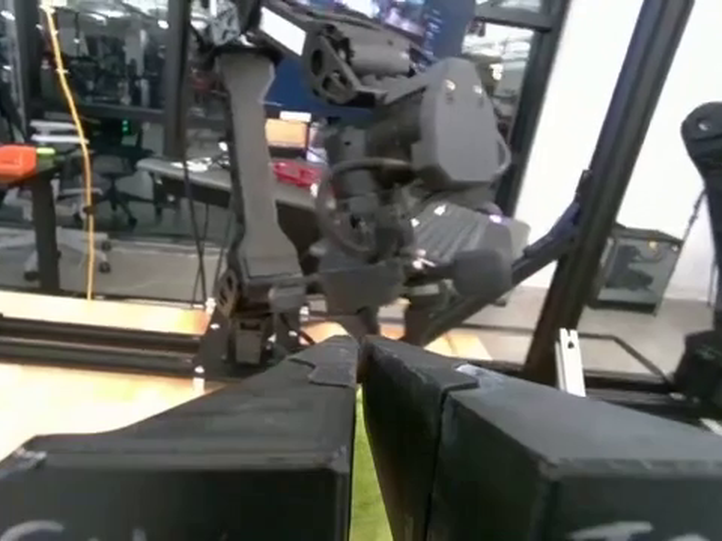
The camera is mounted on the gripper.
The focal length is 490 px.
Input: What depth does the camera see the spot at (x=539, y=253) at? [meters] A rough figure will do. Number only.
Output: 0.57
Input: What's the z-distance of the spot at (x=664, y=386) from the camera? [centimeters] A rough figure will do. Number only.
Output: 71
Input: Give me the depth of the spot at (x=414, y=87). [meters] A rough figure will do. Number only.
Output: 0.31
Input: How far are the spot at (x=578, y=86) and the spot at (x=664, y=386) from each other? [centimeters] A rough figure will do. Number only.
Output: 269
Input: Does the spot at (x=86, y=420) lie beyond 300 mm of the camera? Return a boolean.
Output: true
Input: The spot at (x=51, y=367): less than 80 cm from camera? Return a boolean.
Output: true
